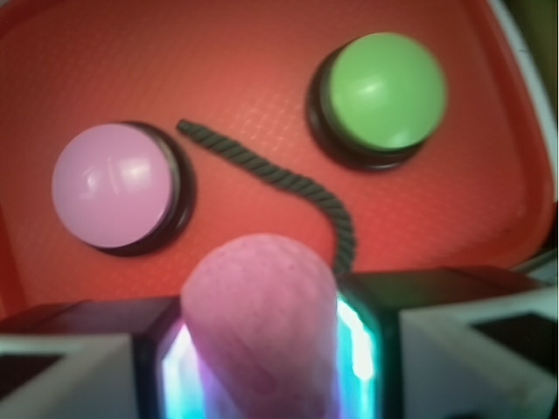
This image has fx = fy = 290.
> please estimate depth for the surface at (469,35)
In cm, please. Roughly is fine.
Measured from the camera, the surface at (469,35) is 21 centimetres away.
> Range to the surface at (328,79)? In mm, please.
The range from the camera to the surface at (328,79) is 172 millimetres.
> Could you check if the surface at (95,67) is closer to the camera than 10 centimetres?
No
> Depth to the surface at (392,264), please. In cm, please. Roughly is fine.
The camera sees the surface at (392,264) at a depth of 20 centimetres.
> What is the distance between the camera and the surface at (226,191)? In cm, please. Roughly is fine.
The camera is separated from the surface at (226,191) by 20 centimetres.
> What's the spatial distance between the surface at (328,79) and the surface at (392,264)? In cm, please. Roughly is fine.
Going straight from the surface at (328,79) to the surface at (392,264) covers 13 centimetres.
